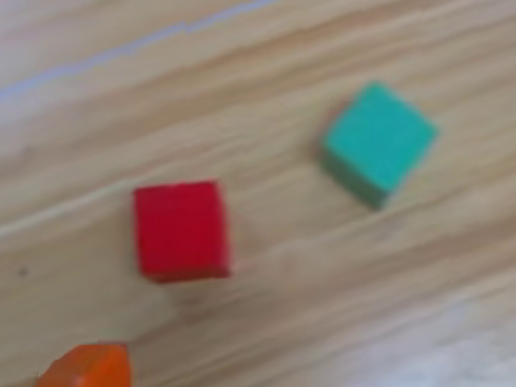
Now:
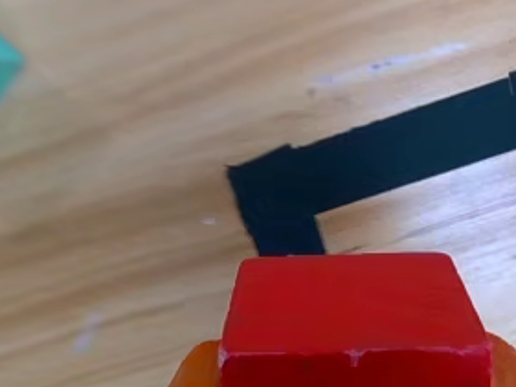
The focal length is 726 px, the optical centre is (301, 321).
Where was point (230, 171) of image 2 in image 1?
out of view
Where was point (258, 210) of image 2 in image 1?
out of view
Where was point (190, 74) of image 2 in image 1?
[508, 160]
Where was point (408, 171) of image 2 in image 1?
out of view
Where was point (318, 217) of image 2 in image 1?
out of view
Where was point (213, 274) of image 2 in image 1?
out of view
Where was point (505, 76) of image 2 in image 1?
out of view
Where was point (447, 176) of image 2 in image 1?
out of view
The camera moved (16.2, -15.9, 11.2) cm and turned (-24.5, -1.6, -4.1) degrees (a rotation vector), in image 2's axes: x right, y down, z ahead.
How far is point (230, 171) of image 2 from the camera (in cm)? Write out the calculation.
In image 1: out of view, so can't triangulate
Estimated depth: about 20.7 cm
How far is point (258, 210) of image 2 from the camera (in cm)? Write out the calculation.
In image 1: out of view, so can't triangulate
Estimated depth: about 21.1 cm
